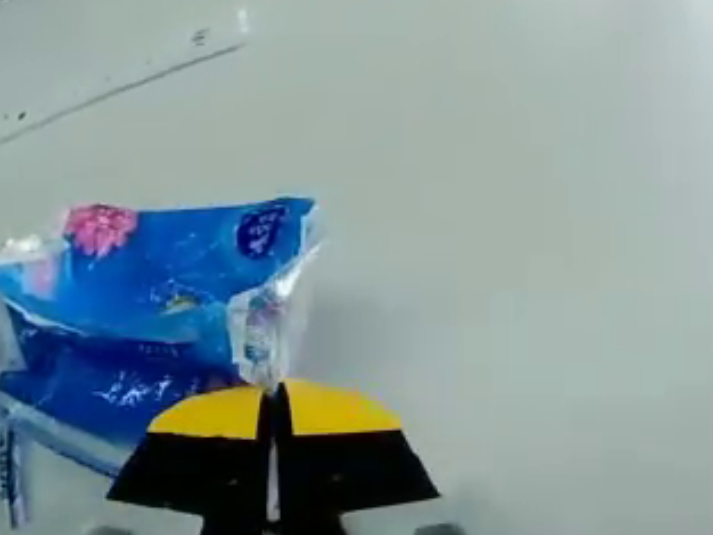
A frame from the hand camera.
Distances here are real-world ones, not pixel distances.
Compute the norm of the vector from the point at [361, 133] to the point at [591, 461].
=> approximately 20.1 centimetres
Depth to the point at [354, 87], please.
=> approximately 28.1 centimetres
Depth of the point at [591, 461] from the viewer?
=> approximately 15.6 centimetres
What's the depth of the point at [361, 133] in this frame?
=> approximately 26.1 centimetres
